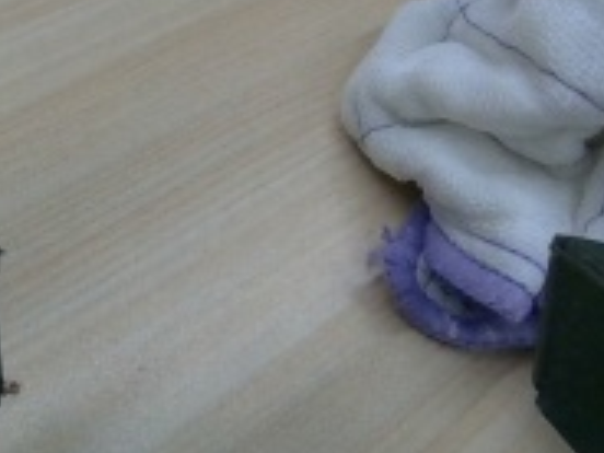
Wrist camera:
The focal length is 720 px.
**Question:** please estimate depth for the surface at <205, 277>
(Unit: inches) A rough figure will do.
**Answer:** roughly 5in

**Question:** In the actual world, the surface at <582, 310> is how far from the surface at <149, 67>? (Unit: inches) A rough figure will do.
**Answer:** roughly 5in

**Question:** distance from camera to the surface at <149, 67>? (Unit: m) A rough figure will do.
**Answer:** roughly 0.17m

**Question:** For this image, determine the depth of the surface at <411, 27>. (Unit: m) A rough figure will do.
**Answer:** roughly 0.16m

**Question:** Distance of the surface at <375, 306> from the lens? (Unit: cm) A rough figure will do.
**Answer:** roughly 14cm

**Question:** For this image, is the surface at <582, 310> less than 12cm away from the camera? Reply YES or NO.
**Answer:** YES

